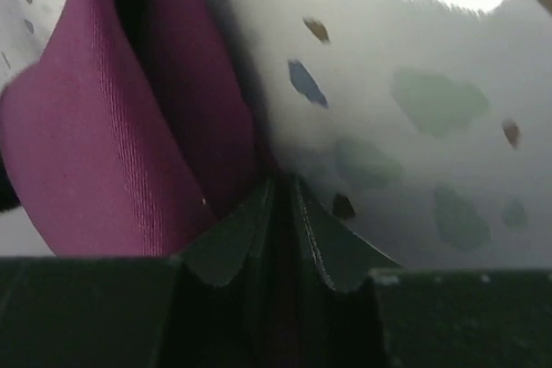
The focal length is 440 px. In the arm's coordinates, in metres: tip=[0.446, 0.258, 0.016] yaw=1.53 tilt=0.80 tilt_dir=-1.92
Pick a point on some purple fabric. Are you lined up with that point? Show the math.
Purple fabric: pixel (126, 129)
Spot straight below the gripper: (280, 185)
Error right in the picture: about -0.011 m
Error up in the picture: about 0.042 m
Picture right, in the arm's axes = (cos(yaw), sin(yaw)) = (cos(1.53), sin(1.53)) = (0.041, 0.999)
Picture up, in the arm's axes = (-sin(yaw), cos(yaw)) = (-0.999, 0.041)
Move = error right * picture right + error up * picture up = -0.011 * (0.041, 0.999) + 0.042 * (-0.999, 0.041) = (-0.042, -0.009) m
Target = tip + move = (0.446, 0.258) + (-0.042, -0.009) = (0.404, 0.249) m
Length of the move = sqrt((-0.042)^2 + (-0.009)^2) = 0.043 m
Lined up (within 0.02 m)? 0.043 >= 0.02, so no
